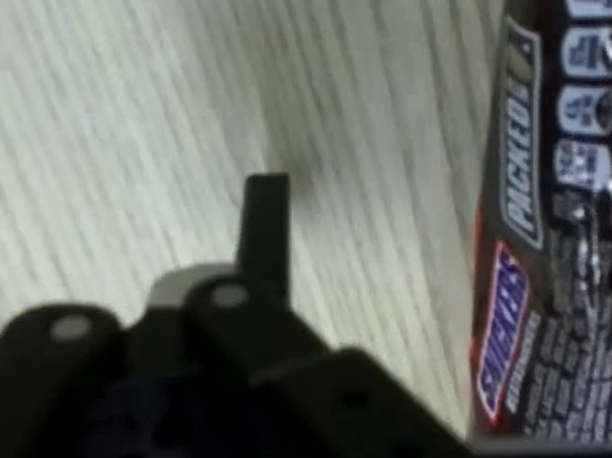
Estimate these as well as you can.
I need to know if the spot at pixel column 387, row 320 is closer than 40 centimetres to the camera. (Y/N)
Y

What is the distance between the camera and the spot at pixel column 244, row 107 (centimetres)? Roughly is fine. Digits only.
17

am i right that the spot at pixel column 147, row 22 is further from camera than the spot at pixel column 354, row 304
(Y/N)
N

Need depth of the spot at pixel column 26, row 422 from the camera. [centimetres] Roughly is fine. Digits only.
10

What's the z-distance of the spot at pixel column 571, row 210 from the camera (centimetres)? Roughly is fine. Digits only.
15

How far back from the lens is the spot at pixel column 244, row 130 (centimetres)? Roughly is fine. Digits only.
17

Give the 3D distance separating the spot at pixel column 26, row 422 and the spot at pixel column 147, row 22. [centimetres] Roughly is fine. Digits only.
8

